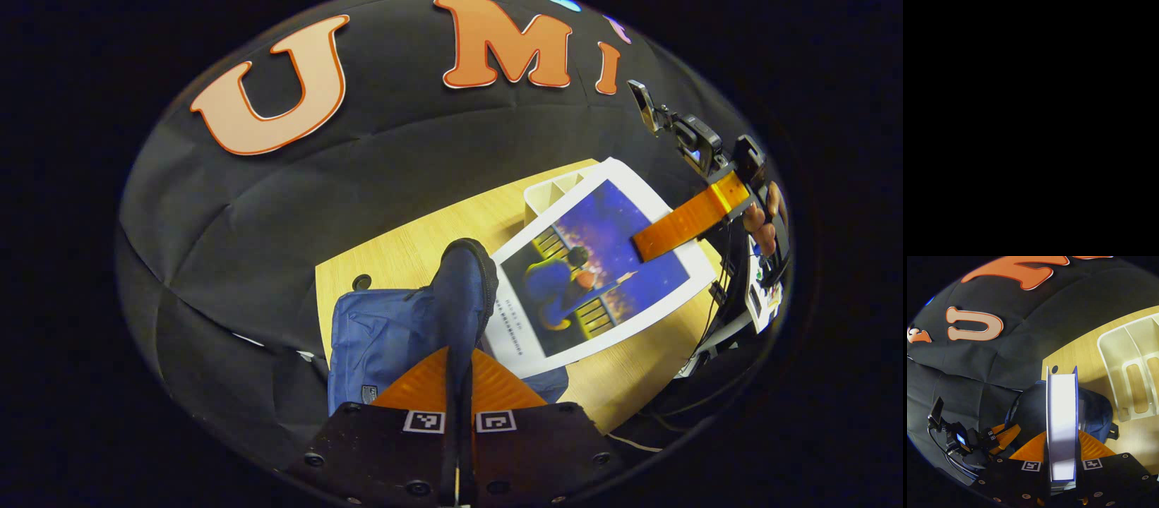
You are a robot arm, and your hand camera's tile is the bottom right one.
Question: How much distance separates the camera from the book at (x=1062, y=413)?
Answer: 11.6cm

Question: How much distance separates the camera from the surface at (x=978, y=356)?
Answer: 67.0cm

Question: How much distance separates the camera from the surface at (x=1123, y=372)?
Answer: 29.7cm

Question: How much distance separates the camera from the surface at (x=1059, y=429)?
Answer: 11.3cm

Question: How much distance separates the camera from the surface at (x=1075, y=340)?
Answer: 56.8cm

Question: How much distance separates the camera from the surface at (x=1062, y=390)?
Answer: 12.2cm

